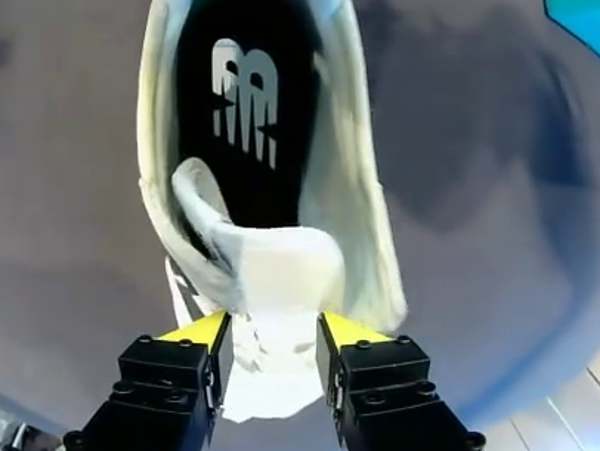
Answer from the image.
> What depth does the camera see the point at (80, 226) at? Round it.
about 18 centimeters
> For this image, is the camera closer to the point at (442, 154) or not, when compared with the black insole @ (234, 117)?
no
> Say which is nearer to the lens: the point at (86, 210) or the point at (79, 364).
the point at (86, 210)
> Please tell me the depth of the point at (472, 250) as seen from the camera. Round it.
about 23 centimeters
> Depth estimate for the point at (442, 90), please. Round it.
about 17 centimeters
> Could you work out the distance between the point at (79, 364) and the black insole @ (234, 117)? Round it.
about 30 centimeters
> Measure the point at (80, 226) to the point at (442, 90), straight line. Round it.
about 26 centimeters
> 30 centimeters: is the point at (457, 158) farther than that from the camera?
no
